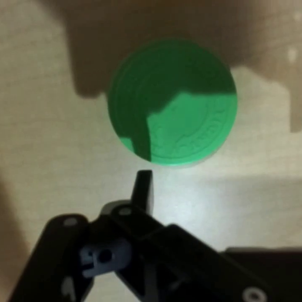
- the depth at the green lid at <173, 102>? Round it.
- 17 centimeters
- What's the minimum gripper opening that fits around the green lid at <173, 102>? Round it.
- 7 centimeters
